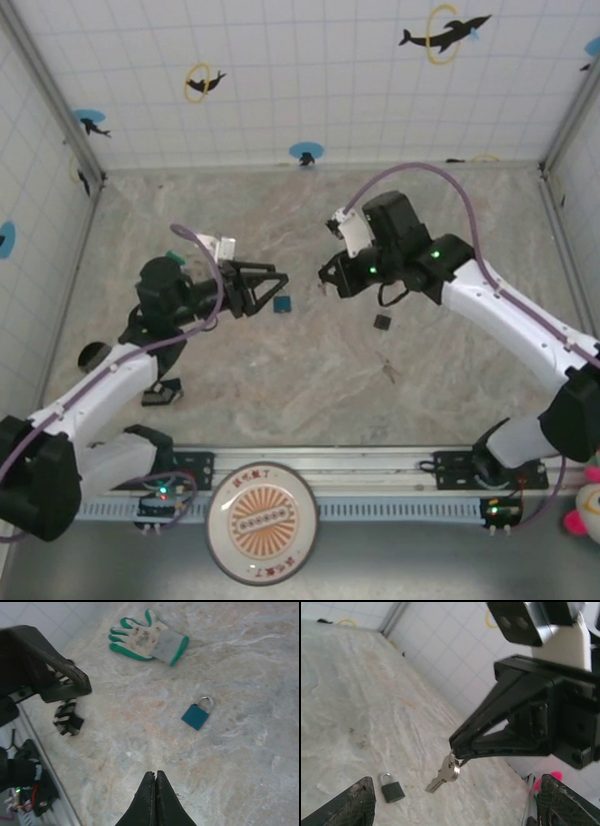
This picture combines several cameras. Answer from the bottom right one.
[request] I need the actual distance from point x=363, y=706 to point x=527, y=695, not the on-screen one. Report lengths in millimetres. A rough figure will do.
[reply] 404
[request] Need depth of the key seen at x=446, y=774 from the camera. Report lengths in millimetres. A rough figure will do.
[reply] 177
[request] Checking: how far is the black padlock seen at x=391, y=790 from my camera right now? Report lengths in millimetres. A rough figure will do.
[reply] 379
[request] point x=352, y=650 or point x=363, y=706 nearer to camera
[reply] point x=363, y=706
